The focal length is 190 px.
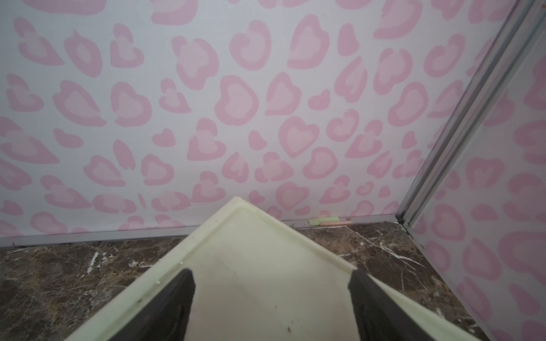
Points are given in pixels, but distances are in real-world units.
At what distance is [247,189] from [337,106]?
0.226 metres

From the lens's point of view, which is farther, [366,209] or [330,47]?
[366,209]

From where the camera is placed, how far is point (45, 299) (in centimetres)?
29.4

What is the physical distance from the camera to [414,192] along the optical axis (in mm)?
439

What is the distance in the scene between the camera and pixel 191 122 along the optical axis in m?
0.314

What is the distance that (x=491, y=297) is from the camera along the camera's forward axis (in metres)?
0.333

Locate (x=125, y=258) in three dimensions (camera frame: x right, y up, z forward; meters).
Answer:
(-0.265, -0.147, 0.349)

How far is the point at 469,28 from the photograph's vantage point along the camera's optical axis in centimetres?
28.2

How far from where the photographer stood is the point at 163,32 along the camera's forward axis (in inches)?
9.88

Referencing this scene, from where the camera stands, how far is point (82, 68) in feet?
0.856

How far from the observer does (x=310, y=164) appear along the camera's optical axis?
1.255 ft

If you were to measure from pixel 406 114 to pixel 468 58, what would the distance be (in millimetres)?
108

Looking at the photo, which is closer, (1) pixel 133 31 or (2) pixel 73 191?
(1) pixel 133 31

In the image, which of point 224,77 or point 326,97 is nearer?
point 224,77

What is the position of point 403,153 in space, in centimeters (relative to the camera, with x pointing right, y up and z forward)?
(27.2, 3.5, 39.1)

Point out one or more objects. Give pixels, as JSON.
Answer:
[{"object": "cabinet", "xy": [251, 236]}]

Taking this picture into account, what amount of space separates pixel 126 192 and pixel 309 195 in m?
0.369

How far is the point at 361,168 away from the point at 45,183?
1.953 feet
